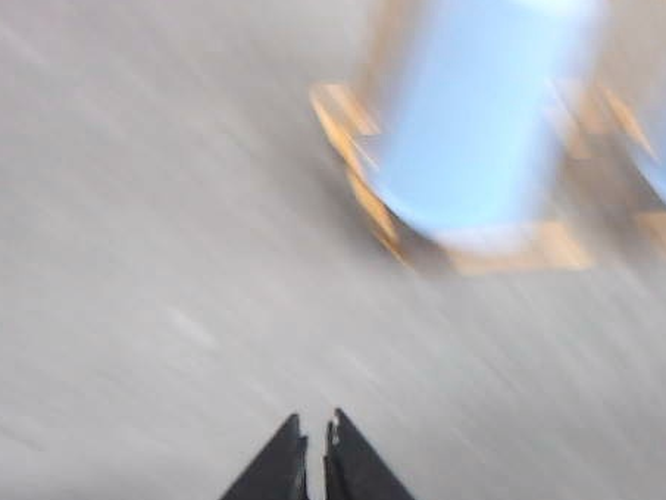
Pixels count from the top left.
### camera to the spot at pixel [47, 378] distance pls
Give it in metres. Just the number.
0.279

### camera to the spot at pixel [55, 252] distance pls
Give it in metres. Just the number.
0.325

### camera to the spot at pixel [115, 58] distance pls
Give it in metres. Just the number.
0.442

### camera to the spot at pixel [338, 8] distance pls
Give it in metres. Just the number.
0.547

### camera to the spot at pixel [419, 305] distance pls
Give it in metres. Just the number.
0.348

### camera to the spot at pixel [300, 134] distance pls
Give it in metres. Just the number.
0.426

